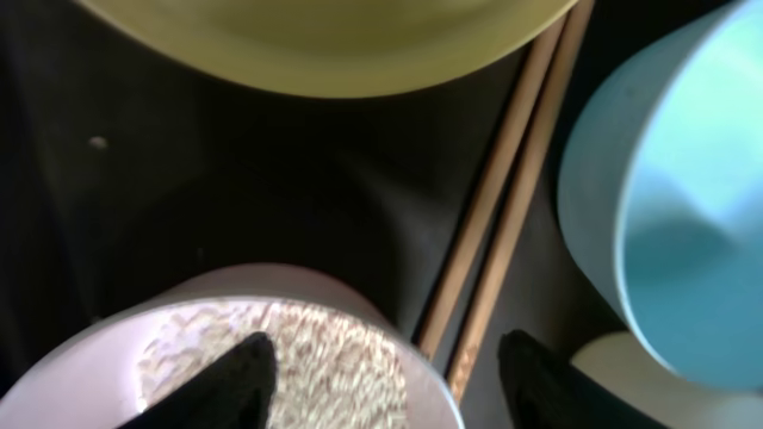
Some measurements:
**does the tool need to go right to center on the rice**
No

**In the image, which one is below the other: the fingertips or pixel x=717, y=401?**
Pixel x=717, y=401

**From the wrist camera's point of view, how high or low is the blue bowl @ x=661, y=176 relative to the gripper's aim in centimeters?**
2.2 centimeters up

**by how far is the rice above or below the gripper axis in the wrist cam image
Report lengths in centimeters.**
3.4 centimeters down

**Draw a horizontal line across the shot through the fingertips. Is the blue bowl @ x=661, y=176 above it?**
Yes

